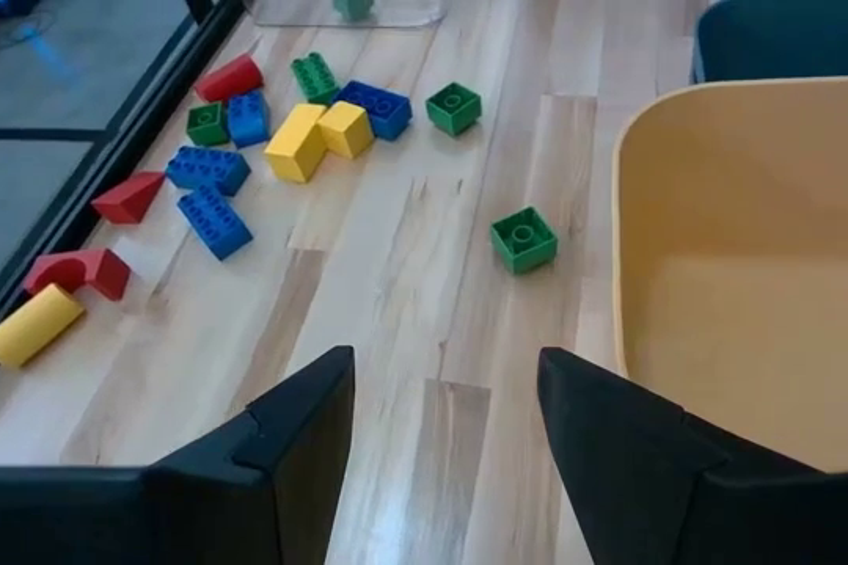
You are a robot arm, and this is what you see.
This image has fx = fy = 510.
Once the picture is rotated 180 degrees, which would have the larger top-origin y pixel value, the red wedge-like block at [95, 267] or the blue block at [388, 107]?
the blue block

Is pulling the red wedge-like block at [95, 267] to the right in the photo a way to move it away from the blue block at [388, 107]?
no

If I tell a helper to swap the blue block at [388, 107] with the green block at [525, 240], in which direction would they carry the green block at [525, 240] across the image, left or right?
left

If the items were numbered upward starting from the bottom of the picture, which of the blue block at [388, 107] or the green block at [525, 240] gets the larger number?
the blue block

